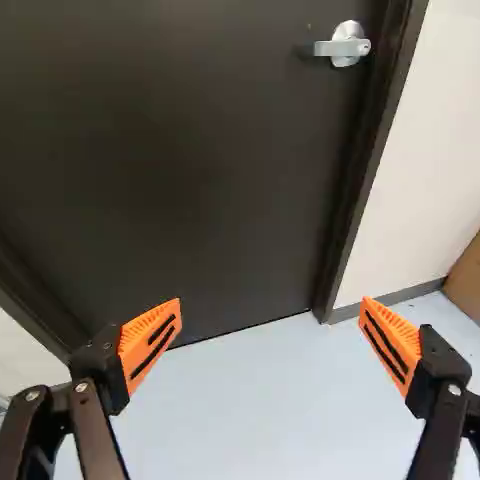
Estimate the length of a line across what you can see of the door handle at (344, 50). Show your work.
Real size ≈ 7.3 cm
Opposite edges: (333, 34), (353, 63)
Size in pixels = √((353 − 333)² + (63 − 34)²) = 35 px
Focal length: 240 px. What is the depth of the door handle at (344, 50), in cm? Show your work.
Depth = focal length × real size / size in pixels = 240 × 7.3 / 35 = 50.1 cm
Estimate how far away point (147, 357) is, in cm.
14.4
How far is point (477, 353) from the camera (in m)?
1.013
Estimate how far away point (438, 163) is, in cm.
72.2
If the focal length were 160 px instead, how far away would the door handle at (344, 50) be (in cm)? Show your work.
Depth = focal length × real size / size in pixels = 160 × 7.3 / 35 = 33.4 cm
